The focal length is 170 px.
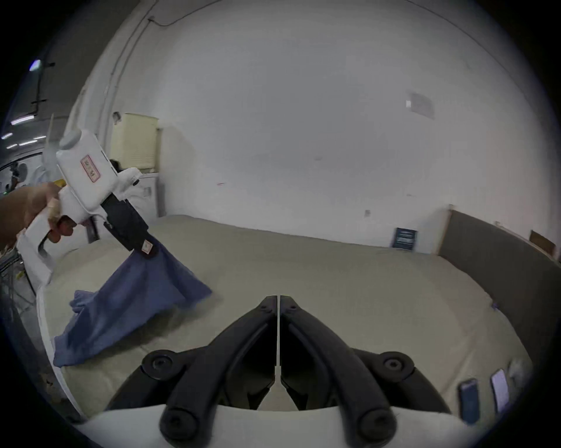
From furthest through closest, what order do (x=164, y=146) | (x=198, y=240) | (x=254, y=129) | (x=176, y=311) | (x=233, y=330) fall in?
(x=164, y=146), (x=254, y=129), (x=198, y=240), (x=176, y=311), (x=233, y=330)

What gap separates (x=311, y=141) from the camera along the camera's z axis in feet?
2.960

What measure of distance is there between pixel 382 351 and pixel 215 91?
1551mm

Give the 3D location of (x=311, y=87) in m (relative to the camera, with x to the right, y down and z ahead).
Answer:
(0.193, -0.860, 0.800)

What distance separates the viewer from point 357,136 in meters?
0.847

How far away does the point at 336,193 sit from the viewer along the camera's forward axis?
0.961 meters

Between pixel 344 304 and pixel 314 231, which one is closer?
pixel 344 304

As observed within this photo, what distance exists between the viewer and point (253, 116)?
904mm

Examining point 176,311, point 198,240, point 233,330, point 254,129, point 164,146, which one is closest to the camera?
point 233,330

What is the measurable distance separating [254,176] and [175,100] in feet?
3.242

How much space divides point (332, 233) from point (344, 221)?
0.110m

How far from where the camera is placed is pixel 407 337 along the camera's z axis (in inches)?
10.94

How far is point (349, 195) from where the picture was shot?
0.953 m

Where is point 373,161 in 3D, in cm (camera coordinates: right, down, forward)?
(57.4, -39.0, 87.2)

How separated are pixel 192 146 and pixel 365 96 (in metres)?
1.224

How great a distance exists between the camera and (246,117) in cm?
91.1

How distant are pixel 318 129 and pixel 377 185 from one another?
0.499m

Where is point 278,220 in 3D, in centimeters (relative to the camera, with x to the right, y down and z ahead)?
(-1.2, -2.7, 105.6)

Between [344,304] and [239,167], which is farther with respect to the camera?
[239,167]

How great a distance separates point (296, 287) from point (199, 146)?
1.095 m

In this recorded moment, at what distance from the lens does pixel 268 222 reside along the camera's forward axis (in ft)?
3.507

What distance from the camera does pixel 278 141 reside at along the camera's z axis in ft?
3.044

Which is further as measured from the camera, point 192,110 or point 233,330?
point 192,110
